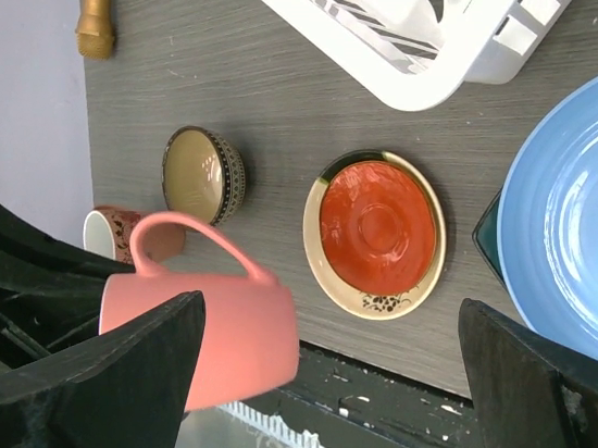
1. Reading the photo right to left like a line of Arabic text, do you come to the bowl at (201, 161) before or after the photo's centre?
after
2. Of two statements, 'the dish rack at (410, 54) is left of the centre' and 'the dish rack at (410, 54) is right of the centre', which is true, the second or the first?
the second
